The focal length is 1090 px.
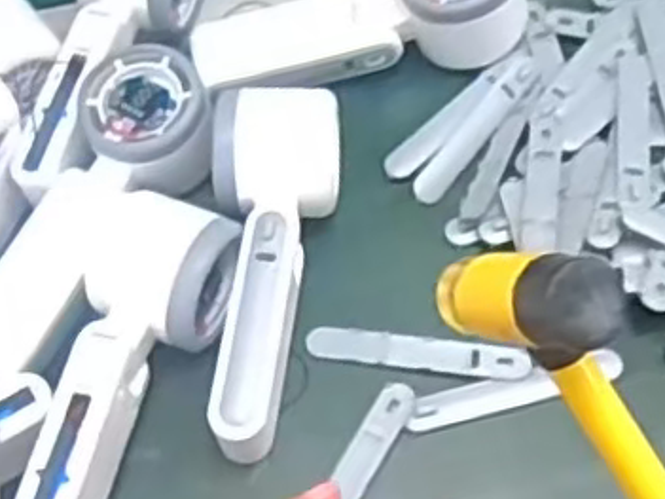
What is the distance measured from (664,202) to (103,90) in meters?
0.255

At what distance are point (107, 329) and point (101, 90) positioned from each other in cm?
11.8

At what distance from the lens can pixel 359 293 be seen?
49.4 centimetres

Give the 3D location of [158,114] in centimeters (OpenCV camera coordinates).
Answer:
(-7.8, -6.0, 48.6)

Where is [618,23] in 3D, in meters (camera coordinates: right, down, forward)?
(0.142, -0.112, 0.550)

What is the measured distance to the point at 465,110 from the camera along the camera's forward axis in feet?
1.752

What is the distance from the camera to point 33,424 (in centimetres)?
42.6

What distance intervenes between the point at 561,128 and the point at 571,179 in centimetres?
3.2

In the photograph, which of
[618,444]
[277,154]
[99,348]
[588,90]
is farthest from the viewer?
[588,90]

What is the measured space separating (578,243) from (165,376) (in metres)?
0.187

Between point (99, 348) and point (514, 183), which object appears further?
point (514, 183)

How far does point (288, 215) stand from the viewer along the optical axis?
0.476m

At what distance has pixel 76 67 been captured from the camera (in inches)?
20.17

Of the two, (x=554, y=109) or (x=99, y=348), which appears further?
(x=554, y=109)

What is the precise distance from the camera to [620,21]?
21.64 inches

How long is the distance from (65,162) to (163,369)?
0.357ft

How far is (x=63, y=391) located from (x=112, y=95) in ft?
0.461

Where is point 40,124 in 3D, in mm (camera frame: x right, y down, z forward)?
(-135, -58, 496)

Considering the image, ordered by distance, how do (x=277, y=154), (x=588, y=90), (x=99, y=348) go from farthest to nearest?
(x=588, y=90) → (x=277, y=154) → (x=99, y=348)

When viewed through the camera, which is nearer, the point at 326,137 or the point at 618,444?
the point at 618,444

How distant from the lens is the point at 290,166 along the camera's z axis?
48.0 cm

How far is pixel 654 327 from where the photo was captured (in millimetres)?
467

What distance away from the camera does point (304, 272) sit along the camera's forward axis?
0.499 m
